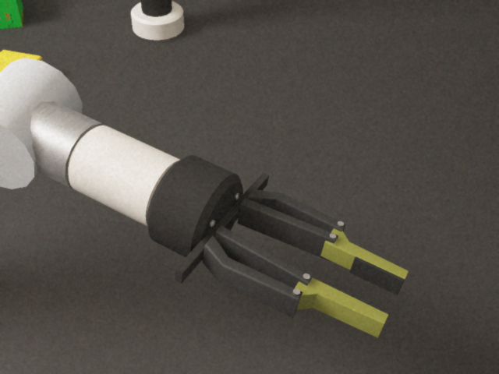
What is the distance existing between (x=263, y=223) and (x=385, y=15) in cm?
75.5

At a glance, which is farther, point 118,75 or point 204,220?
point 118,75

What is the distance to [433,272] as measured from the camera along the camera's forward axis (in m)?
0.665

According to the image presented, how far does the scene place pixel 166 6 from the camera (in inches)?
38.62

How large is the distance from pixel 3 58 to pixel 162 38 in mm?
245

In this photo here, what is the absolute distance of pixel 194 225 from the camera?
0.402 metres

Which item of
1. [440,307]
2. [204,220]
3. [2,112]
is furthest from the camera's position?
[440,307]

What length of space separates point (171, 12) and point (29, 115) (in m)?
0.591

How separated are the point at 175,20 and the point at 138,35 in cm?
6.6

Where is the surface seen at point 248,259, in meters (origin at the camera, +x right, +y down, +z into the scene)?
(-0.001, 0.047, 0.405)

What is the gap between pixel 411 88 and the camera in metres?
0.918

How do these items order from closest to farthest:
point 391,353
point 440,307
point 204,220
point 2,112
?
point 204,220, point 2,112, point 391,353, point 440,307

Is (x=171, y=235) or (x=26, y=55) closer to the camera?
(x=171, y=235)

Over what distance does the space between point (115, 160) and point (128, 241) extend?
272mm

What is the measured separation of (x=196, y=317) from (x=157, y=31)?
0.536m

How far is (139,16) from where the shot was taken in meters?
0.985

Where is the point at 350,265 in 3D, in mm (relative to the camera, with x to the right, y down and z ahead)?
(69, 53, 420)

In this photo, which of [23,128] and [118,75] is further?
[118,75]

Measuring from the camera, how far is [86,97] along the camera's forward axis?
883 mm

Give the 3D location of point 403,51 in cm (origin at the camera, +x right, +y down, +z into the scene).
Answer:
(24.8, -21.8, 99.2)

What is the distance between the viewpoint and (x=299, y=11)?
3.552 feet

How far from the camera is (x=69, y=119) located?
0.453 metres

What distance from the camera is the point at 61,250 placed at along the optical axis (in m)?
0.675
